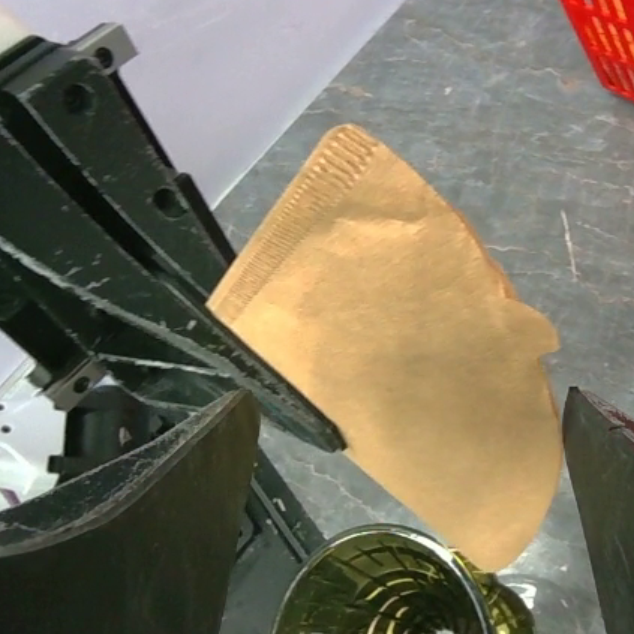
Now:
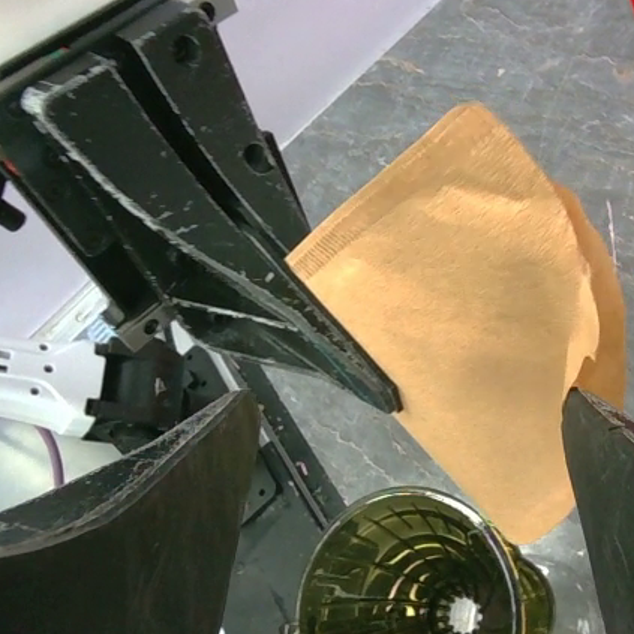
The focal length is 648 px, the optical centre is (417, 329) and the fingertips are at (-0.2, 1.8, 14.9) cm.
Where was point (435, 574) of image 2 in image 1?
[412, 609]
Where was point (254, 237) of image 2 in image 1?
[171, 285]
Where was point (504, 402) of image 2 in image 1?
[446, 440]
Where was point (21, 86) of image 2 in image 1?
out of view
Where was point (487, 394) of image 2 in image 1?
[429, 434]
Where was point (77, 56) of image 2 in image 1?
out of view
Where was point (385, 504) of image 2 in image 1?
[353, 544]
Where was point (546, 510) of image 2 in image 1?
[509, 539]
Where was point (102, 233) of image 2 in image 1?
[14, 294]
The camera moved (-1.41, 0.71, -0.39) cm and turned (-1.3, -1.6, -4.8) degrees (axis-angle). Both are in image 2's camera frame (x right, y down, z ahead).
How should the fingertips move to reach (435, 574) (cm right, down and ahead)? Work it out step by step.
Match in image 1: (412, 609)
Lens distortion: small
Without the rotation = (412, 609) rotated by (1.3, 1.6, 4.8) degrees = (407, 591)
Shift in x = 407 − 435 = -28 px
Pixels from centre = 407 − 417 = -10 px
Depth = (focal length × move right − pixels from centre × move ahead) ÷ shift = (648 × (-1.41) − (-10) × (-0.39)) ÷ (-28) = (-913.68 − 3.9) ÷ (-28) = -917.58 ÷ (-28) = 32.8 cm
Right of the camera = (x − centre x) × depth ÷ focal length = (435 − 417) × 32.8 ÷ 648 = 0.9 cm
Down from the camera = (y − centre y) × depth ÷ focal length = (574 − 329) × 32.8 ÷ 648 = 12.4 cm
Offset = (right, down, depth) − fingertips = (0.9, 12.4, 32.8) − (-0.2, 1.8, 14.9) = (1.1, 10.6, 17.9) cm
Would the fingertips close on that exact spot? no
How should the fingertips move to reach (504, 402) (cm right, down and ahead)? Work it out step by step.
Match in image 1: (446, 440)
Lens distortion: small
Without the rotation = (446, 440) rotated by (1.3, 1.6, 4.8) degrees = (455, 428)
Shift in x = 455 − 504 = -49 px
Pixels from centre = 455 − 417 = 38 px
Depth = (focal length × move right − pixels from centre × move ahead) ÷ shift = (648 × (-1.41) − 38 × (-0.39)) ÷ (-49) = (-913.68 − (-14.82)) ÷ (-49) = -898.86 ÷ (-49) = 18.3 cm
Right of the camera = (x − centre x) × depth ÷ focal length = (504 − 417) × 18.3 ÷ 648 = 2.5 cm
Down from the camera = (y − centre y) × depth ÷ focal length = (402 − 329) × 18.3 ÷ 648 = 2.1 cm
Offset = (right, down, depth) − fingertips = (2.5, 2.1, 18.3) − (-0.2, 1.8, 14.9) = (2.7, 0.3, 3.4) cm
Would the fingertips close on that exact spot? no
